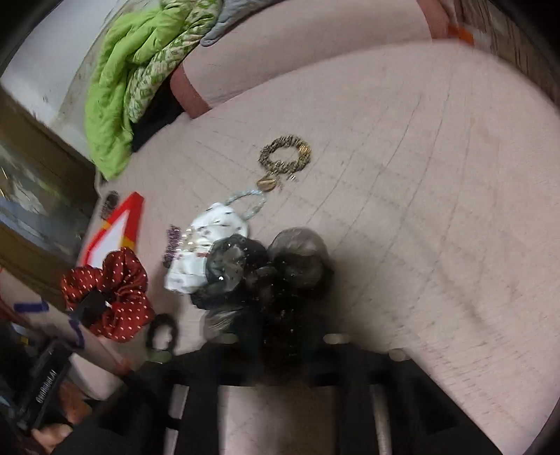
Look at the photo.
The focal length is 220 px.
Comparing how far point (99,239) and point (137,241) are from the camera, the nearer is point (137,241).
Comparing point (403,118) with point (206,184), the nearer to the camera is point (403,118).
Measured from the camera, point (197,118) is 48.3 centimeters away.
